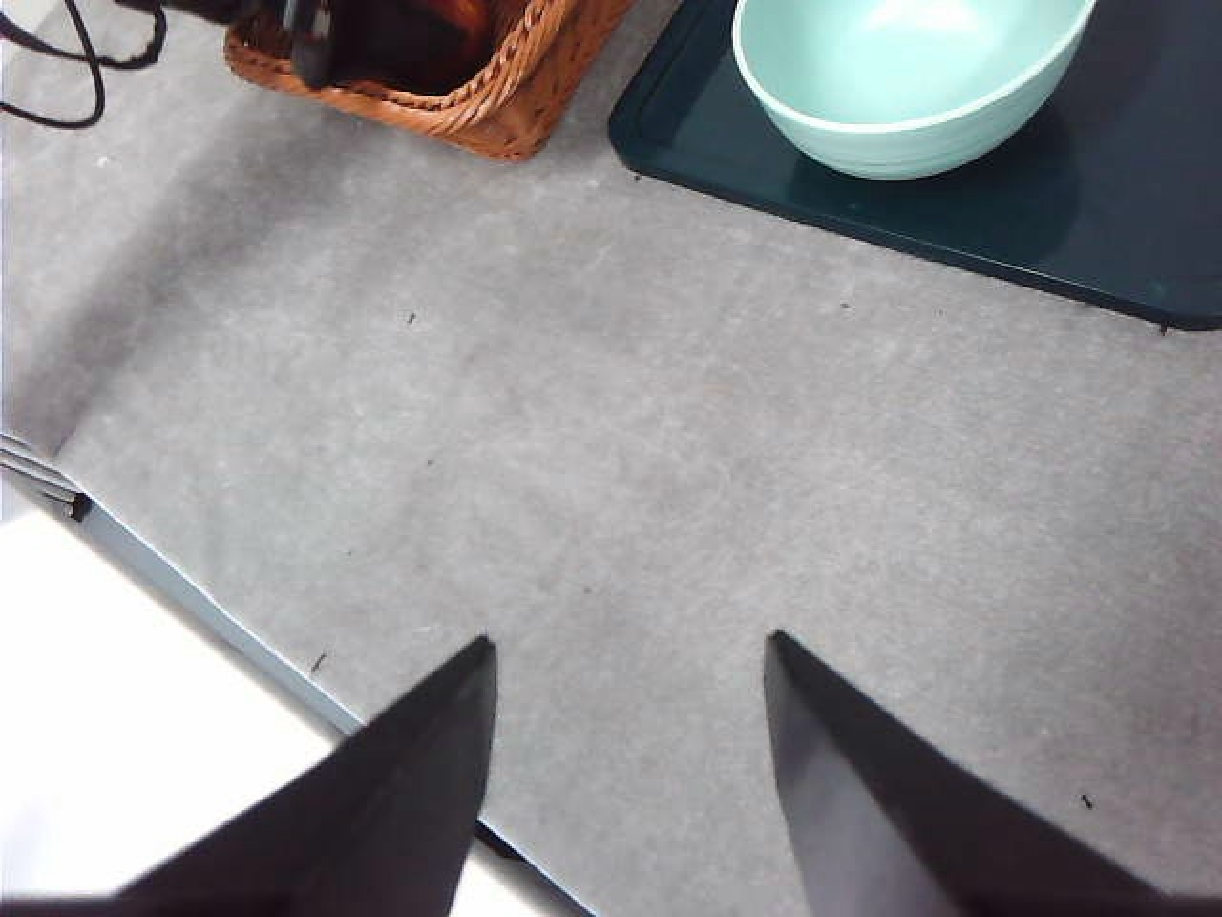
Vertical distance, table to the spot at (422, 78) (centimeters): 3
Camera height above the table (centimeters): 29
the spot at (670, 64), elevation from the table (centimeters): 0
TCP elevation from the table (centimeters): 17
